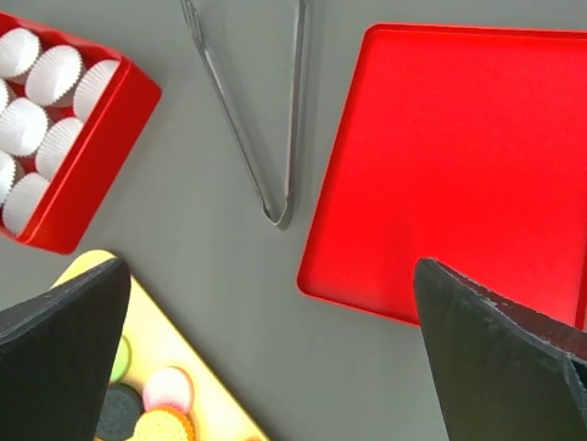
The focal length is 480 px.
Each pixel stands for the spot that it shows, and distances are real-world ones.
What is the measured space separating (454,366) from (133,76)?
415 millimetres

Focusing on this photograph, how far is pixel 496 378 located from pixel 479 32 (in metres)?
0.372

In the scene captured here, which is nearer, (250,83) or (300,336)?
(300,336)

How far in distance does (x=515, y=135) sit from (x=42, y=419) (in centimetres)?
36.8

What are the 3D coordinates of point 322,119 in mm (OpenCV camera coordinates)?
(25, -89, 423)

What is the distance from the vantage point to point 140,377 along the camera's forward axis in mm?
407

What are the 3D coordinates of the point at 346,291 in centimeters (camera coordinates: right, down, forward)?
(4.1, 5.5, 37.4)

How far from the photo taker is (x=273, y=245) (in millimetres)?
405

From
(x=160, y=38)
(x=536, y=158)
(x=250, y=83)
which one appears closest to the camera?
(x=536, y=158)

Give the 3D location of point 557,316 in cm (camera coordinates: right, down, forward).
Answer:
(17.9, 6.5, 32.9)

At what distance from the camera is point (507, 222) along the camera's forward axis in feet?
1.161

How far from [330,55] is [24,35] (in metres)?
0.367

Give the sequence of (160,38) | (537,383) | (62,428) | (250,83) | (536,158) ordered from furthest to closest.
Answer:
(160,38) → (250,83) → (536,158) → (62,428) → (537,383)

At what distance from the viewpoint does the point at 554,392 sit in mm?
78

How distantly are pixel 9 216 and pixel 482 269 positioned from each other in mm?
444

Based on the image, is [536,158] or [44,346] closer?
[44,346]

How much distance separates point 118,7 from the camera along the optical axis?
1.777ft

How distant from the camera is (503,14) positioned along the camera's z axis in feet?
1.306

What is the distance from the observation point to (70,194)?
17.20 inches

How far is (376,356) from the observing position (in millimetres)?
357

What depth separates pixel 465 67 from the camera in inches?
15.54

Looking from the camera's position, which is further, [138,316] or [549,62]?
[138,316]

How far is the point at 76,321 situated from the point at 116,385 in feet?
1.051
